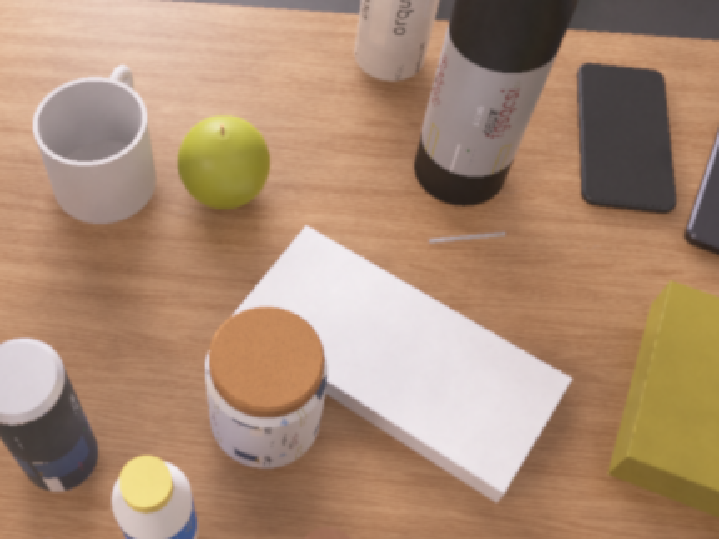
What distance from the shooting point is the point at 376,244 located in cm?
70.7

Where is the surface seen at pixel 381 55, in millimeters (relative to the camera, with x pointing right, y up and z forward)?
(16, 182, 769)

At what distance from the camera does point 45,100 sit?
0.655 metres

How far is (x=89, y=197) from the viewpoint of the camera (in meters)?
0.661

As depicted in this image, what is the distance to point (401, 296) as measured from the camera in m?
0.660

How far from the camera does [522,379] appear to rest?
0.634 metres

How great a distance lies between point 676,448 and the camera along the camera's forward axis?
0.602 meters

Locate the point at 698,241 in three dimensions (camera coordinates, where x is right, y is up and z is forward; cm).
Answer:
(25.9, 2.1, 72.7)

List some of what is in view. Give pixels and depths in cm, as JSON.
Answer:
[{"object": "box", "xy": [416, 362], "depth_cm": 63.2}, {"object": "phone", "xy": [624, 139], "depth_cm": 77.7}]

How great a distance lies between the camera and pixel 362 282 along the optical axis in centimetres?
66.2

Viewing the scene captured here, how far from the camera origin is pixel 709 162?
769mm
